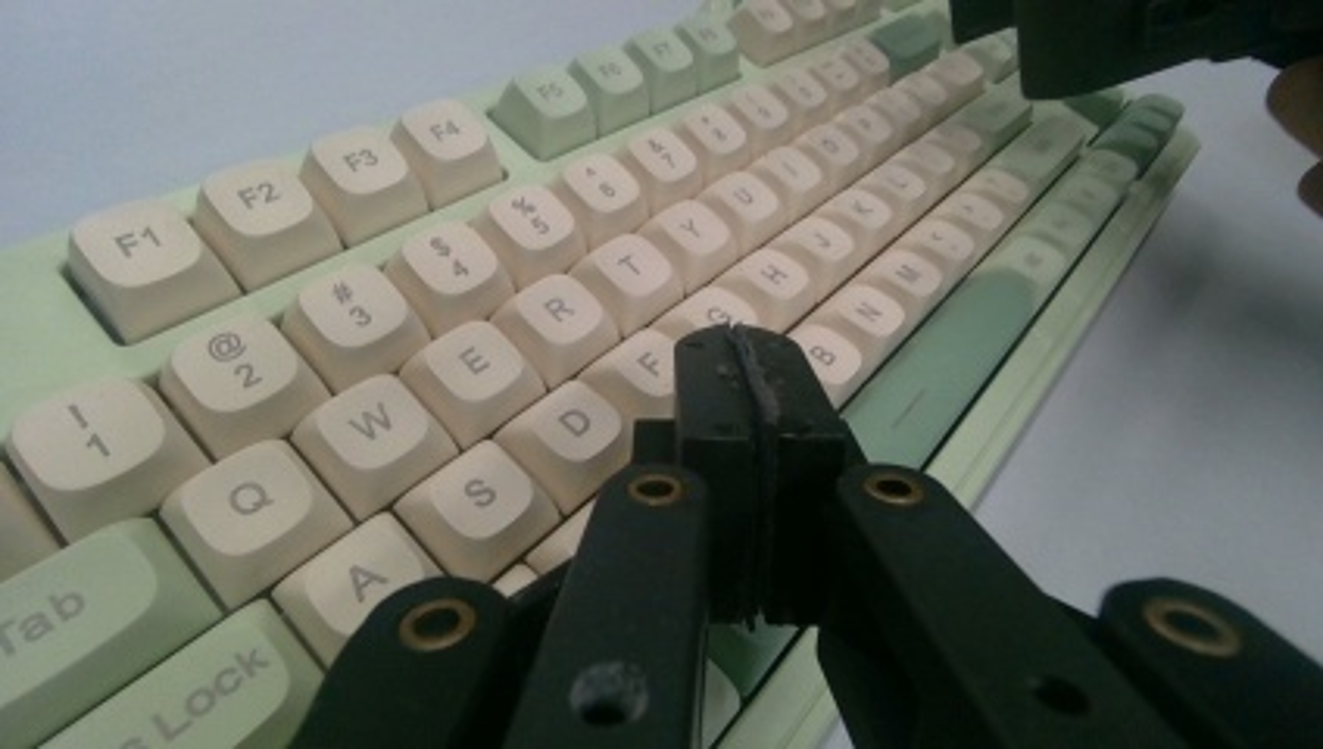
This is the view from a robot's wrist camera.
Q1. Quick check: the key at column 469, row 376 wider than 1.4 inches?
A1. Nope

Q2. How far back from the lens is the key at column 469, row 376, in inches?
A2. 4.3 inches

